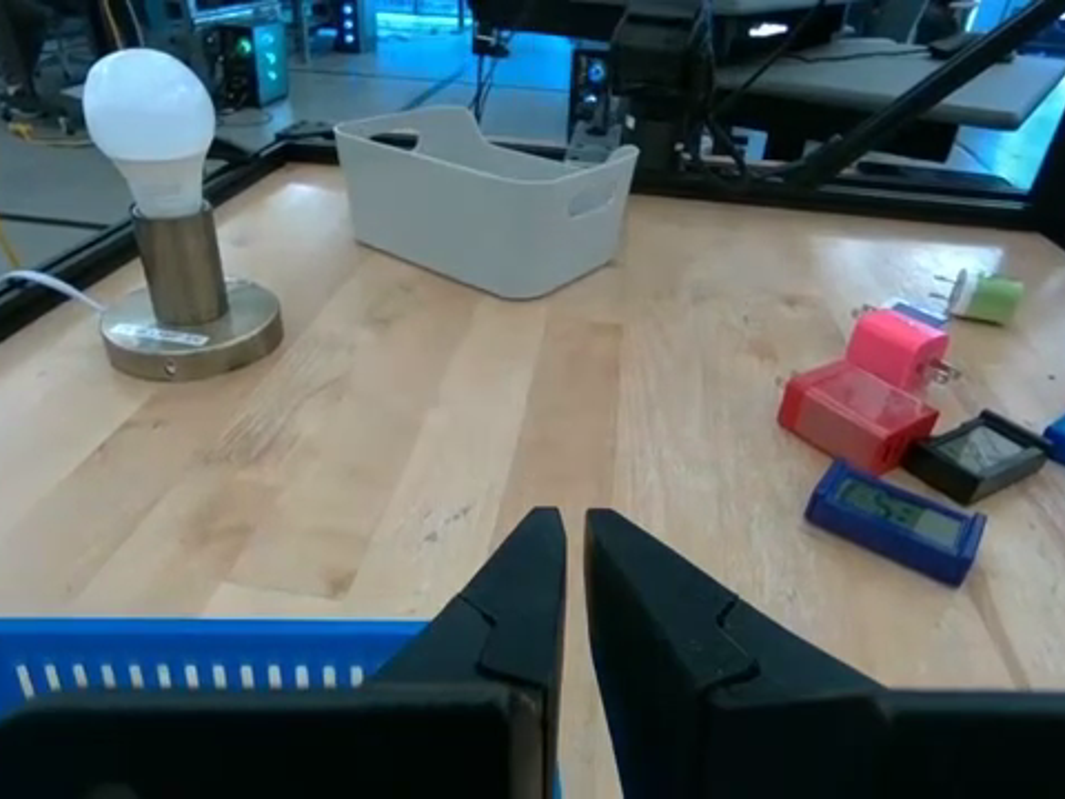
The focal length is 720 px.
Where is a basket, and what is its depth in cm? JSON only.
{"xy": [495, 214], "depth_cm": 45.8}
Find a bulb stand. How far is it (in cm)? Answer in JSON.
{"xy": [191, 325], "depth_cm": 39.9}
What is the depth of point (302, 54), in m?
4.87
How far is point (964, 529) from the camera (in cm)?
29.5
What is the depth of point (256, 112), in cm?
396.9
